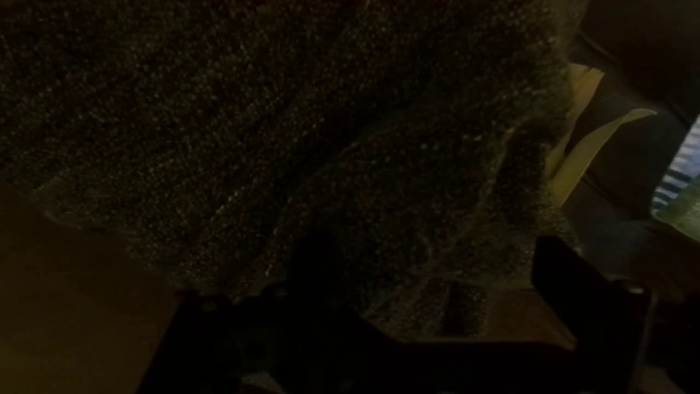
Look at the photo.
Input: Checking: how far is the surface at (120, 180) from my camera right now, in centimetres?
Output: 18.0 centimetres
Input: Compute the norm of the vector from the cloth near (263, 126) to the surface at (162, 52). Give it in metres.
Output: 0.049 metres
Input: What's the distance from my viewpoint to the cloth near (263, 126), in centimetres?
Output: 17.8 centimetres
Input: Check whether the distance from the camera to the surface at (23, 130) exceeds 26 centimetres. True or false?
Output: False
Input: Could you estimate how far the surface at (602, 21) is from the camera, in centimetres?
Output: 43.6 centimetres
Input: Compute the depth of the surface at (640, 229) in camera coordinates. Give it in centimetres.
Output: 47.9 centimetres
